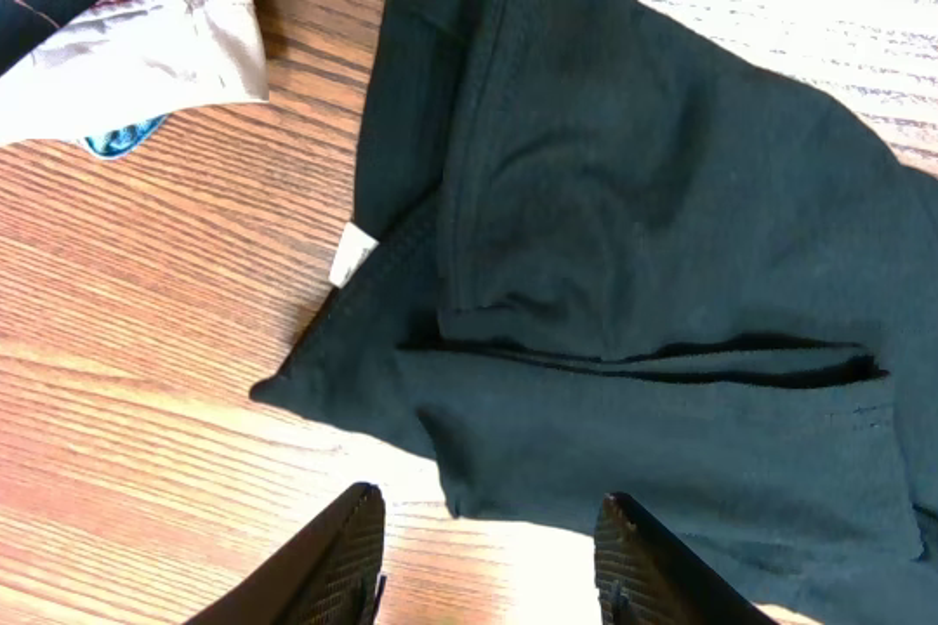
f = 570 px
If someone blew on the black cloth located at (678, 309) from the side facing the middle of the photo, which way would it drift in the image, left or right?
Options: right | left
right
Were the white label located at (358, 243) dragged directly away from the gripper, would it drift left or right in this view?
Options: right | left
left
